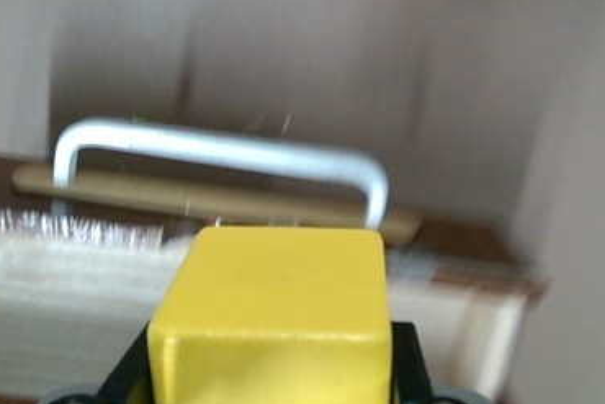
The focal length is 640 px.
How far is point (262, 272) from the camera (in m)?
0.145
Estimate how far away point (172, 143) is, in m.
0.313
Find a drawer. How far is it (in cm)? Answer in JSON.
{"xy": [44, 290], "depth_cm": 36.4}
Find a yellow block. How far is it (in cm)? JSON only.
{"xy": [273, 360], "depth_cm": 12.3}
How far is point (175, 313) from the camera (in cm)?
12.8
